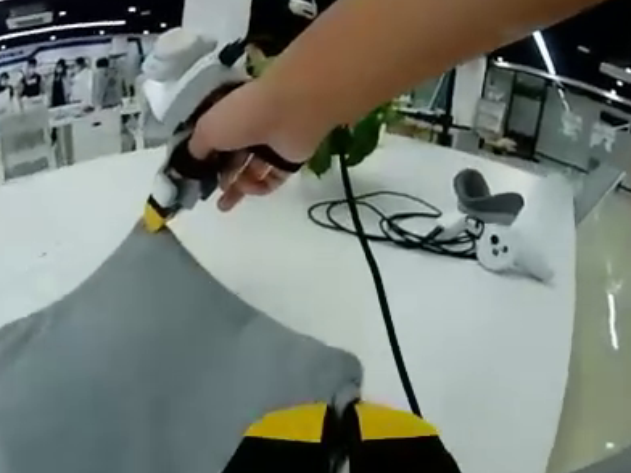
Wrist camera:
**Question:** So how far away from us is point (x=570, y=197) in this picture?
Options: 42.1 inches | 22.5 inches | 78.7 inches | 12.0 inches
**Answer:** 42.1 inches

**Question:** I'm checking: point (x=131, y=440) further than 12 inches from the camera?
Options: No | Yes
**Answer:** No

**Question:** Let me know the depth of point (x=548, y=119).
Options: 192.7 inches | 88.5 inches
**Answer:** 192.7 inches

**Question:** Where along the depth axis is point (x=445, y=179), counting from the camera?
Options: 20.5 inches | 37.6 inches
**Answer:** 37.6 inches

**Question:** How far away from the viewer does point (x=126, y=348) sit?
Options: 18.5 inches | 9.5 inches
**Answer:** 9.5 inches

**Question:** I'd like the distance from the camera to point (x=113, y=449).
Options: 4.8 inches | 7.0 inches
**Answer:** 7.0 inches

